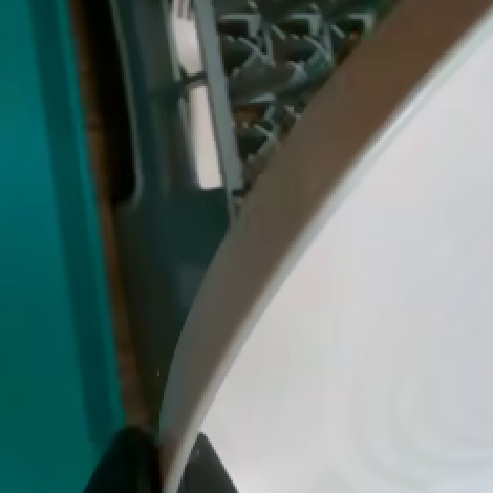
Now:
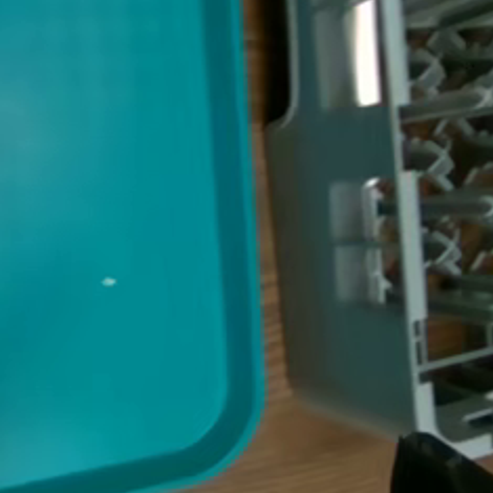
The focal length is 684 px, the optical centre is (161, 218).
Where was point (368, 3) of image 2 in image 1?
[201, 89]
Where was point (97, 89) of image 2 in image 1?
out of view
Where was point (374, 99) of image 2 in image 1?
[214, 183]
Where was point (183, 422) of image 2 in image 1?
out of view
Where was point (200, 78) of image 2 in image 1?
[44, 165]
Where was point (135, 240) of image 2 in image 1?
out of view
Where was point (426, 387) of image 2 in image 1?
hidden
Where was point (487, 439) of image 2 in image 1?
out of view
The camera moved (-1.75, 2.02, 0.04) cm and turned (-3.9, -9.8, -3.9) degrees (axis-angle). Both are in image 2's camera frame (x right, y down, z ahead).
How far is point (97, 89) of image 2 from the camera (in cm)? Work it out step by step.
Same point in image 1: out of view, so can't triangulate
Estimated depth ≈ 35.0 cm
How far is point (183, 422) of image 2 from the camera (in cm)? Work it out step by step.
Same point in image 1: out of view, so can't triangulate
Estimated depth ≈ 36.9 cm
